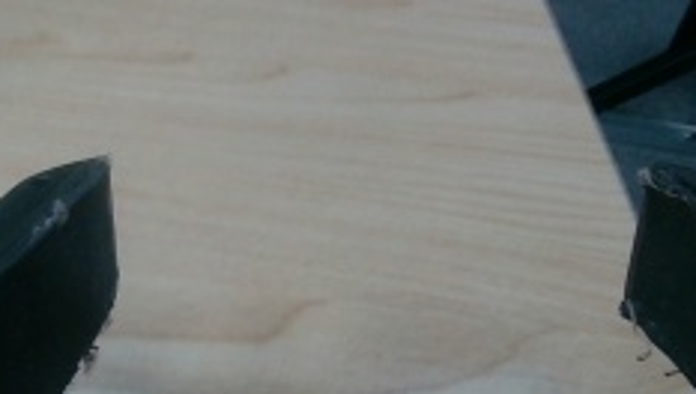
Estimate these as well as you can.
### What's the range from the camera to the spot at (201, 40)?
approximately 230 millimeters

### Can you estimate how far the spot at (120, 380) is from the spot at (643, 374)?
approximately 117 millimeters

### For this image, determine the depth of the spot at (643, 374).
approximately 155 millimeters

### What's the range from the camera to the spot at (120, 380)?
approximately 133 millimeters

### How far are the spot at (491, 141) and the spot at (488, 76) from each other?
approximately 39 millimeters

